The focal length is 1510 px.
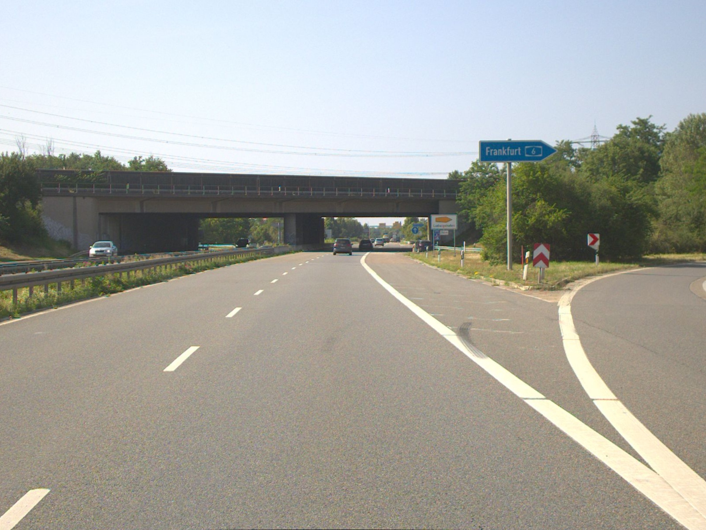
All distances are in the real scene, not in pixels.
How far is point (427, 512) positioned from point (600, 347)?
43.3 feet

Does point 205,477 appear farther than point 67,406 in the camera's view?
No

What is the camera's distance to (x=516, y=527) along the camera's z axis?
8101mm

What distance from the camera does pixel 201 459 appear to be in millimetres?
10488

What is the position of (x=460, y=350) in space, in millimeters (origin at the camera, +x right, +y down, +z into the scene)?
(1445, 1149, 20480)

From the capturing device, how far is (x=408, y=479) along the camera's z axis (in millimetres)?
9583

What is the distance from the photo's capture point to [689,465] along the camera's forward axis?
10.3m

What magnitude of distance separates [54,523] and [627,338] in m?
16.4

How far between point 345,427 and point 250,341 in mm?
9764

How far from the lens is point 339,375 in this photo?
1670cm

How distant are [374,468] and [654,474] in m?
1.83

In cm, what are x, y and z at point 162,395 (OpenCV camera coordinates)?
(-183, 124, 1445)

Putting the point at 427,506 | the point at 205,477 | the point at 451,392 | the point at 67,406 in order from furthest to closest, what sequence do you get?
the point at 451,392 → the point at 67,406 → the point at 205,477 → the point at 427,506

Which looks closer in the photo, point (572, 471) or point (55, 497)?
point (55, 497)

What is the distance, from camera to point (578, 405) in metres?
13.8

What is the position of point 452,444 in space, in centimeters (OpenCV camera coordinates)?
(73, 132, 1122)

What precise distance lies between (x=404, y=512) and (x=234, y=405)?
212 inches

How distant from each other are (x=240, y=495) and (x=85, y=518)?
113cm

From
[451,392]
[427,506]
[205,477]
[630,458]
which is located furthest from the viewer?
[451,392]

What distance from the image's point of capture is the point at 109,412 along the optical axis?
13048mm

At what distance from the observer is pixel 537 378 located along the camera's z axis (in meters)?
16.6

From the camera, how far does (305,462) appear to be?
33.7 ft

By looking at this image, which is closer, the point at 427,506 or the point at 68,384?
the point at 427,506
